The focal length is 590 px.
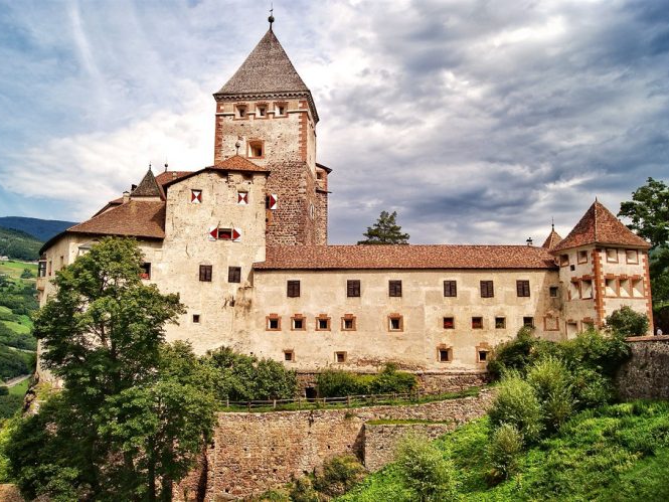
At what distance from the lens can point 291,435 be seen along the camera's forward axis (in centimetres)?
2915

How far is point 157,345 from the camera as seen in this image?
87.0 ft

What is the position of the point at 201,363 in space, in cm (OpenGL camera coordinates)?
(-744, -631, -3277)

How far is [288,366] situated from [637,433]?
19.8 meters

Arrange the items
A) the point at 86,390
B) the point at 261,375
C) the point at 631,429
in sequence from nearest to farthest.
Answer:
the point at 631,429 < the point at 86,390 < the point at 261,375

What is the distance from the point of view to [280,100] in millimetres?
43543

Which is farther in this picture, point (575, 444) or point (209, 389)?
point (209, 389)

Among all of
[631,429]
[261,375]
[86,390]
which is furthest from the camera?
[261,375]

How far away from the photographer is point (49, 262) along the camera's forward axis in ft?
121

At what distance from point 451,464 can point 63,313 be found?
17.5m

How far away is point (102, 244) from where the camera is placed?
26.4m

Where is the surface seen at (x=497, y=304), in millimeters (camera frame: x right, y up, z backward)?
(9865, -3231, -35896)

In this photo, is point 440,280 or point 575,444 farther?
point 440,280

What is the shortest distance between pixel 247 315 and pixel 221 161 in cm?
1121

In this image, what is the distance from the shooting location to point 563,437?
22600mm

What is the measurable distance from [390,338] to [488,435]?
404 inches

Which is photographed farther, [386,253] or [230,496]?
[386,253]

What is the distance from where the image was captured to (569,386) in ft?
79.1

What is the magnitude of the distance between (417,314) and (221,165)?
15.2 meters

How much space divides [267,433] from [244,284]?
397 inches

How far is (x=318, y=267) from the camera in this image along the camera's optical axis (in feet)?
119

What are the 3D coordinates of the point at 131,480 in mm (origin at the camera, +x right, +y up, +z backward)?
(-8463, -9550, -24310)

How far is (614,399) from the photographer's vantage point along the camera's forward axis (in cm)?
2429
